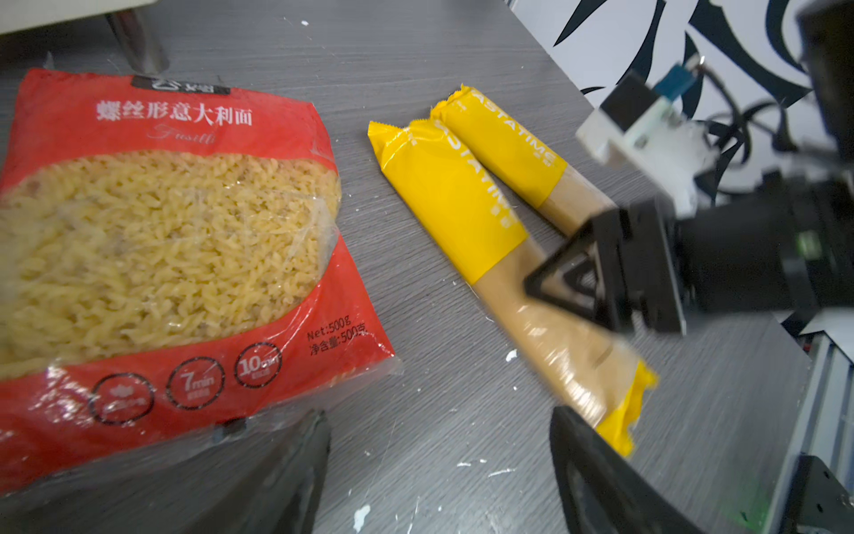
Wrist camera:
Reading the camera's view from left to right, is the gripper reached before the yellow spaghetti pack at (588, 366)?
Yes
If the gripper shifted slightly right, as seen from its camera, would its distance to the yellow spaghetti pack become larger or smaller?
Smaller
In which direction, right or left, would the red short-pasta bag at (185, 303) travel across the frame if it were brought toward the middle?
Right
